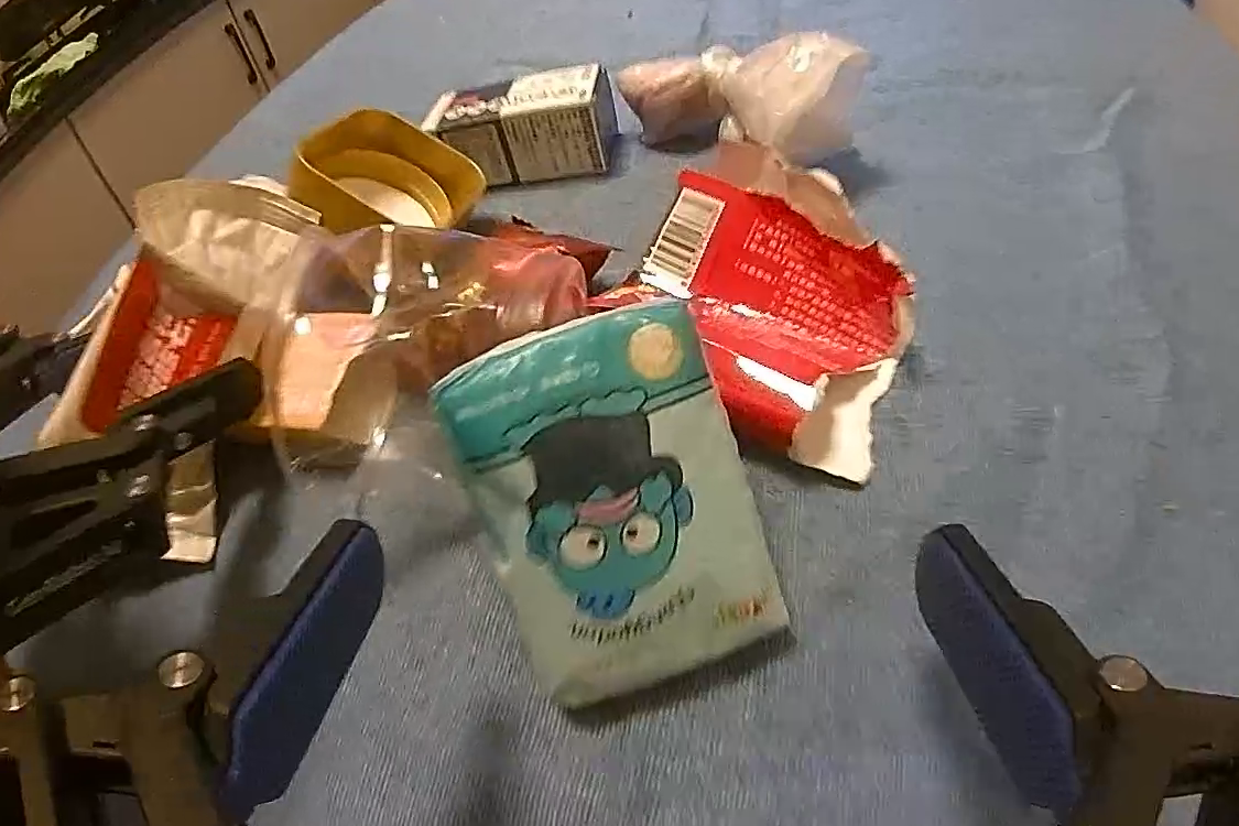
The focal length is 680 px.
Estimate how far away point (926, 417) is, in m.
0.17
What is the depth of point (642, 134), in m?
0.29
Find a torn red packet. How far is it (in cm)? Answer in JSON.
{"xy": [799, 297], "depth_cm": 19.4}
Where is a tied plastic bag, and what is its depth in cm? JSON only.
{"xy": [792, 89], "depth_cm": 21.7}
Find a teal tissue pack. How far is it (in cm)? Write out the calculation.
Location: (590, 437)
Endpoints: (487, 547), (738, 455)
Apparent span = √((738 − 487)² + (547 − 455)²) = 267 px
Real span ≈ 5.1 cm
Distance = focal length × real span ÷ apparent span = 680 × 5.1 ÷ 267 = 13.0 cm
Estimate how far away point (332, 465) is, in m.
0.19
